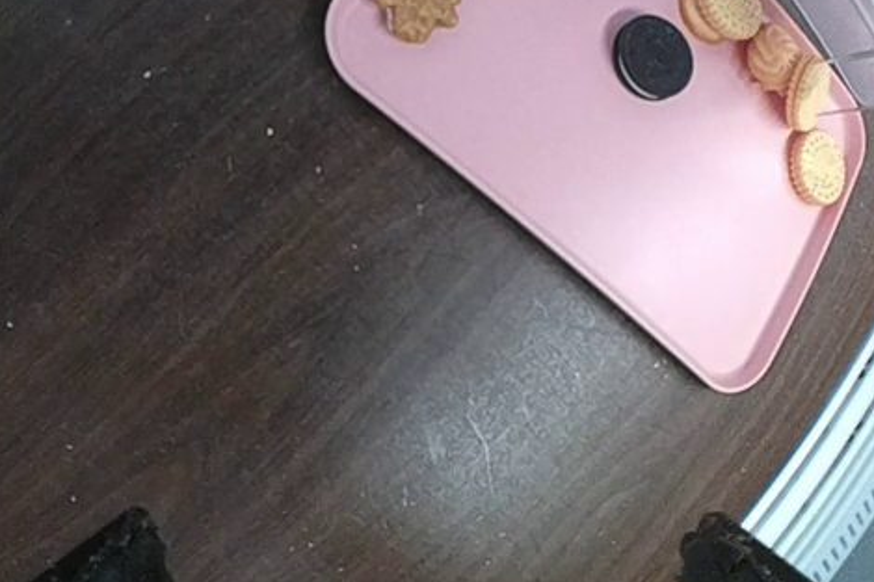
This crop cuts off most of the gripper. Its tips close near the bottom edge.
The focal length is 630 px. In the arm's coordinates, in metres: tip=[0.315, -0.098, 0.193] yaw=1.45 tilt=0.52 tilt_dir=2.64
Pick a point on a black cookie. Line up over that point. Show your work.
Black cookie: at (651, 51)
Going straight down, the gripper lands at: (337, 373)
Offset right in the image ~ 0.159 m
Offset up in the image ~ 0.160 m
Image right, in the arm's axes = (cos(yaw), sin(yaw)) = (cos(1.45), sin(1.45)) = (0.121, 0.993)
Image up, in the arm's axes = (-sin(yaw), cos(yaw)) = (-0.993, 0.121)
Move = offset right * image right + offset up * image up = 0.159 * (0.121, 0.993) + 0.160 * (-0.993, 0.121) = (-0.140, 0.177) m
Target = tip + move = (0.315, -0.098) + (-0.140, 0.177) = (0.175, 0.079) m
Length of the move = sqrt((-0.140)**2 + 0.177**2) = 0.226 m
Lined up already (within 0.02 m)? 0.226 >= 0.02, so no
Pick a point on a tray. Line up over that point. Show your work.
Tray: at (664, 199)
Going straight down, the gripper lands at: (337, 373)
Offset right in the image ~ 0.169 m
Offset up in the image ~ 0.083 m
Image right, in the arm's axes = (cos(yaw), sin(yaw)) = (cos(1.45), sin(1.45)) = (0.121, 0.993)
Image up, in the arm's axes = (-sin(yaw), cos(yaw)) = (-0.993, 0.121)
Move = offset right * image right + offset up * image up = 0.169 * (0.121, 0.993) + 0.083 * (-0.993, 0.121) = (-0.062, 0.178) m
Target = tip + move = (0.315, -0.098) + (-0.062, 0.178) = (0.253, 0.080) m
Length of the move = sqrt((-0.062)**2 + 0.178**2) = 0.188 m
Lined up already (within 0.02 m)? 0.188 >= 0.02, so no
